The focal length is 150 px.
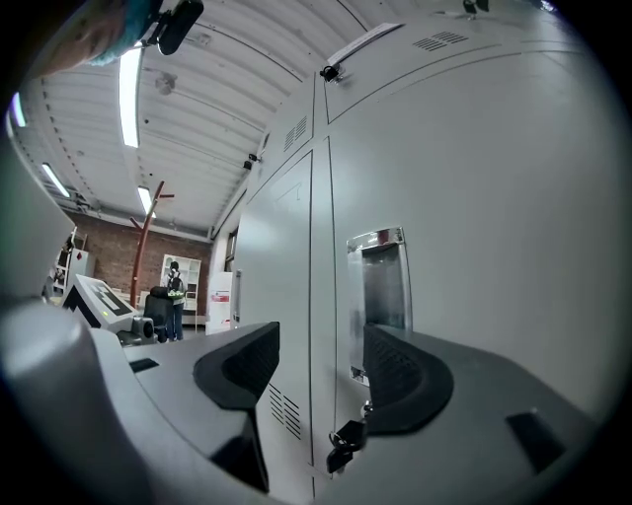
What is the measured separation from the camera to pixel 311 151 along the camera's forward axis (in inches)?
7.33

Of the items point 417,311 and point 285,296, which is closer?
point 417,311

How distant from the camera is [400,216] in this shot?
90mm

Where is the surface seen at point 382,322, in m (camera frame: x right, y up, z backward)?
(0.041, -0.045, -0.085)

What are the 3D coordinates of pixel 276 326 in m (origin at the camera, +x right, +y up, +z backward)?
(-0.029, -0.052, -0.094)

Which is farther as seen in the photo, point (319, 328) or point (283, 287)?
point (283, 287)

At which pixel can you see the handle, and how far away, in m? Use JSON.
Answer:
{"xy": [381, 286], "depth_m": 0.091}

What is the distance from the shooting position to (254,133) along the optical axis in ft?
4.772

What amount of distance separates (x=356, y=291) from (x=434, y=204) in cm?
7.7

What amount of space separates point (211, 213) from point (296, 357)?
4.102m

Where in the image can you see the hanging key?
[345,449]

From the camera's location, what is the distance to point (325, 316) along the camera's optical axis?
11.9 centimetres

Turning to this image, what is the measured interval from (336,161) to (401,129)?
0.072 meters

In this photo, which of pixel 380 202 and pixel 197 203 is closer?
pixel 380 202

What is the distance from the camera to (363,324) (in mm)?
93

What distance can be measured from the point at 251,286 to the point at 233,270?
13.6 cm

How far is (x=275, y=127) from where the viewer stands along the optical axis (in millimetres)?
377

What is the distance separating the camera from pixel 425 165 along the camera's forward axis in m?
0.080

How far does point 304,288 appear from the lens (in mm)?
144
